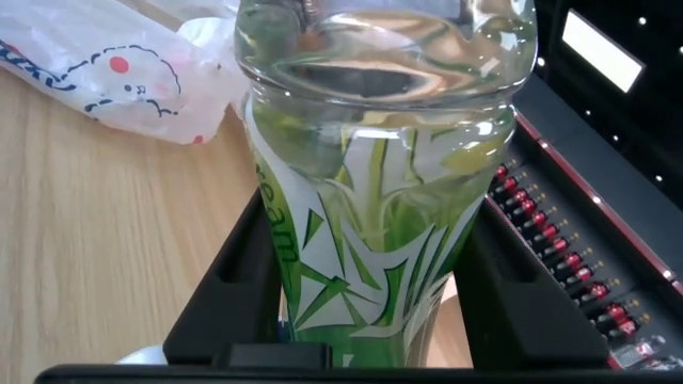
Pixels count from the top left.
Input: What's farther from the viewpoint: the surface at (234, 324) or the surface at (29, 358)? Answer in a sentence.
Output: Of the pair the surface at (234, 324) and the surface at (29, 358), the one farther out is the surface at (29, 358).
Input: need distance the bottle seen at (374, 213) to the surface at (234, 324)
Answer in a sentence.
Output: The surface at (234, 324) lies at a distance from the bottle seen at (374, 213) of about 1.4 in.
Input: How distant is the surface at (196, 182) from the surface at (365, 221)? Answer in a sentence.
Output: The distance of the surface at (365, 221) from the surface at (196, 182) is about 11.8 in.
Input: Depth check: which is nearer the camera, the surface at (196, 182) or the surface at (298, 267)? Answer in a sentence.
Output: For the surface at (196, 182) versus the surface at (298, 267), closer to the camera is the surface at (298, 267).
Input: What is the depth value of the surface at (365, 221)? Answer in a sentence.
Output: The surface at (365, 221) lies at roughly 2.9 in from the camera.
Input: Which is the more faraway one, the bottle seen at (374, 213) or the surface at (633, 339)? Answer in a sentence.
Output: Between the bottle seen at (374, 213) and the surface at (633, 339), the one lying at greater depth is the surface at (633, 339).
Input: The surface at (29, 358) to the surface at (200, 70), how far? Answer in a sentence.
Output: The surface at (200, 70) lies at a distance from the surface at (29, 358) of about 9.1 in.
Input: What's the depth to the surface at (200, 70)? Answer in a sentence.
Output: The photo places the surface at (200, 70) at a depth of 11.8 in.
